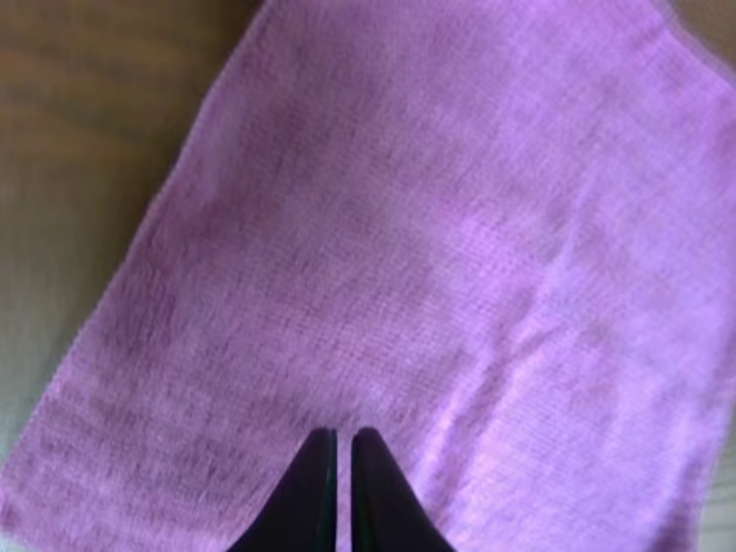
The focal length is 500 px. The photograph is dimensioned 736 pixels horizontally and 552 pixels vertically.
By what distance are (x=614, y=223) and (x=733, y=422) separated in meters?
0.14

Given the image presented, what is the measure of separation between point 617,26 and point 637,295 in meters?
0.13

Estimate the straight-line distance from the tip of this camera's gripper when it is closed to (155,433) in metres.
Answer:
0.09

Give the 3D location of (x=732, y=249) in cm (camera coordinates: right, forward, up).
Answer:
(19.7, 27.9, 1.5)

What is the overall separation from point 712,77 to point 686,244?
0.301 ft

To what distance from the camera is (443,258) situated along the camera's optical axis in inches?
7.86

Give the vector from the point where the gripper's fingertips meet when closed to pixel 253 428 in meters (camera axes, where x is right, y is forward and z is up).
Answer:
(-0.033, 0.071, -0.018)

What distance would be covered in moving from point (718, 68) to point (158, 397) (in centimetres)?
31.7

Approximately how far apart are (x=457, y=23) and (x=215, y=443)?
0.18m

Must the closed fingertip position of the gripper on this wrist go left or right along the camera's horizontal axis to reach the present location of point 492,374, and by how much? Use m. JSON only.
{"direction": "right", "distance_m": 0.058}

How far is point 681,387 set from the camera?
10.19 inches

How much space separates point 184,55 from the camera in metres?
0.16

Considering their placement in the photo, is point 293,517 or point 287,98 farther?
point 287,98

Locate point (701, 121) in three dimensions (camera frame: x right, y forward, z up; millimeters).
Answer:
(174, 268, 81)

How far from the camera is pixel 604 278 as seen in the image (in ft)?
0.78

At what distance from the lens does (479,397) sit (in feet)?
0.67

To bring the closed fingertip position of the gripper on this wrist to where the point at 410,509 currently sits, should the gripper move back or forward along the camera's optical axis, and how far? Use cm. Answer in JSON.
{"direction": "back", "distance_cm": 3.1}

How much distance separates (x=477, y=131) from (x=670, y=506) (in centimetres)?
21.2

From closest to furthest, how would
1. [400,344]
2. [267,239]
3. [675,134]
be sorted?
[267,239]
[400,344]
[675,134]

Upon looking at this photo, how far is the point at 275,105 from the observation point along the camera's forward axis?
170 mm

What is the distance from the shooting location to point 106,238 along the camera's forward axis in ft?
0.48

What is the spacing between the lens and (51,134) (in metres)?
0.14

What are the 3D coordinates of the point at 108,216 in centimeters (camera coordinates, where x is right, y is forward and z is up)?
(-8.0, 14.8, 1.8)

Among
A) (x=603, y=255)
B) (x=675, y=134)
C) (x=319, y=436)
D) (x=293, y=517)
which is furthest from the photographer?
(x=675, y=134)

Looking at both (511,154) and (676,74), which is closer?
(511,154)

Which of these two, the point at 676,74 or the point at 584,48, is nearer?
the point at 584,48

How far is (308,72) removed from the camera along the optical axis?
17.6 cm
